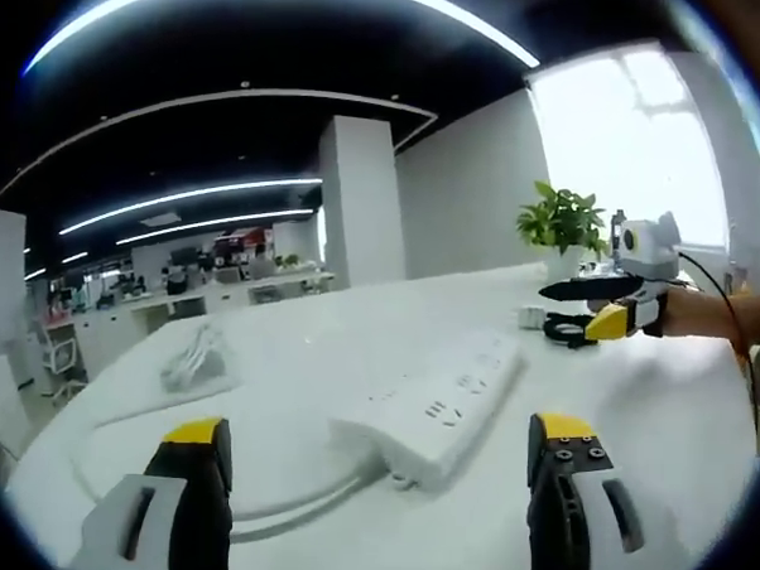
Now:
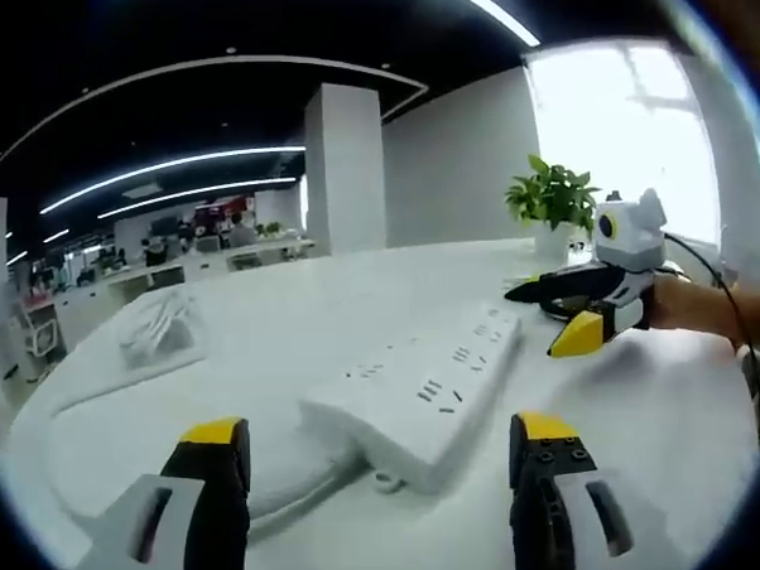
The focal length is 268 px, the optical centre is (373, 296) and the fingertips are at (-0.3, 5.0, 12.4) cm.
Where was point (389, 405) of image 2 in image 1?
[403, 419]
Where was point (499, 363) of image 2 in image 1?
[498, 386]
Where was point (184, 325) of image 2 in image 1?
[218, 356]
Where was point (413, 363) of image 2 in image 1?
[424, 387]
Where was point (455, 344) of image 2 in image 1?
[461, 371]
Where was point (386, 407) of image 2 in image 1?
[401, 421]
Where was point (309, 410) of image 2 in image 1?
[338, 425]
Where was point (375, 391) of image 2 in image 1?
[392, 409]
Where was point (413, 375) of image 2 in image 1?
[423, 397]
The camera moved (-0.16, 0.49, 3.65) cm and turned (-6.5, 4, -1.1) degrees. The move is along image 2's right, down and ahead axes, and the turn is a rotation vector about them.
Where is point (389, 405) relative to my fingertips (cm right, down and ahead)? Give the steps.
Same point in image 1: (403, 419)
Lens distortion: too large to triangulate
Depth ≈ 13.7 cm
Right of the camera ≈ 0.9 cm
Down from the camera ≈ 5.9 cm
From the fingertips = (right, down, depth) − fingertips = (0.9, 5.9, 13.7) − (-0.3, 5.0, 12.4) = (1.2, 0.9, 1.3) cm
Would closing now pinch that exact spot? maybe
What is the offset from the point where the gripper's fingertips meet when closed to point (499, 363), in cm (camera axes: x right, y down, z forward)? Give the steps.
Same point in image 1: (498, 386)
Lens distortion: too large to triangulate
Depth ≈ 17.1 cm
Right of the camera ≈ 9.0 cm
Down from the camera ≈ 4.8 cm
From the fingertips = (right, down, depth) − fingertips = (9.0, 4.8, 17.1) − (-0.3, 5.0, 12.4) = (9.3, -0.2, 4.7) cm
Would closing now pinch that exact spot? no
